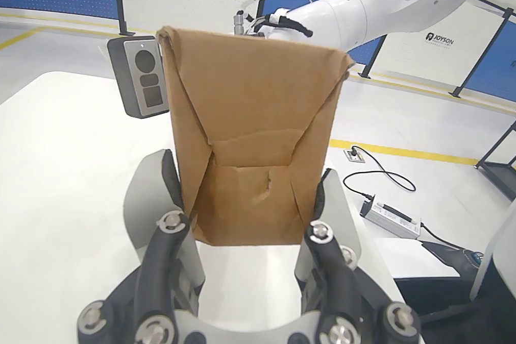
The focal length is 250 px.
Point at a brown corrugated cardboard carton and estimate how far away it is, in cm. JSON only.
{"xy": [254, 105], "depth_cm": 9.0}
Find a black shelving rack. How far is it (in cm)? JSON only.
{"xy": [503, 174], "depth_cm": 174.5}
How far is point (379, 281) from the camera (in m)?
0.294
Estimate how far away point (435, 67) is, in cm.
302.5
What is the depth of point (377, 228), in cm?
119.3
